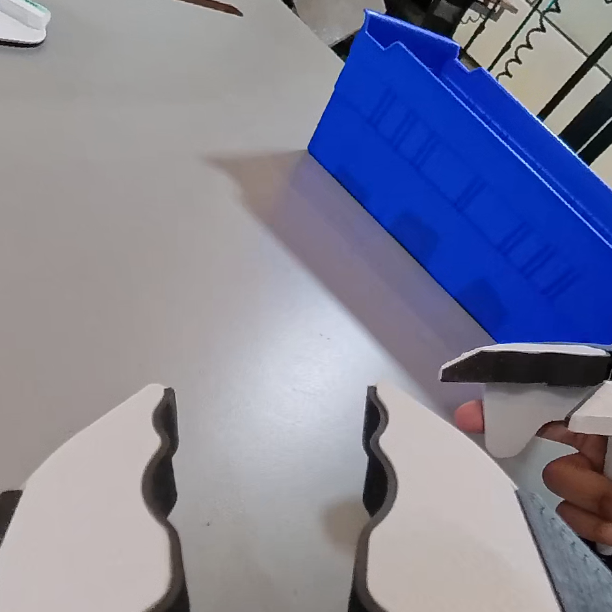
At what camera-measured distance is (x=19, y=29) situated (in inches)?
13.88

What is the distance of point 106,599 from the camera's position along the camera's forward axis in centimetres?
6.3

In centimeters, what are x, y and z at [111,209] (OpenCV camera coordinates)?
(-10.2, -4.7, 28.4)

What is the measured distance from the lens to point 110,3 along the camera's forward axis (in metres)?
0.47

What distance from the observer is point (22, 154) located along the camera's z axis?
10.87 inches

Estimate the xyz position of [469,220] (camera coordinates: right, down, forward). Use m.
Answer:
(0.120, -0.057, 0.422)

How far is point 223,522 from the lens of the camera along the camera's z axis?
0.18 m

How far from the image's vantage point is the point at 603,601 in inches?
2.65

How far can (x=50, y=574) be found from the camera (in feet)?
0.22

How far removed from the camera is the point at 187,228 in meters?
0.31

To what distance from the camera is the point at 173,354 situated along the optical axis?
0.23 m

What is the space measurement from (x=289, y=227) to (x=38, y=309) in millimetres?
200

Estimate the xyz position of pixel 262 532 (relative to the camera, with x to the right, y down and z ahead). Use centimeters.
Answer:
(-1.7, 8.9, 19.0)
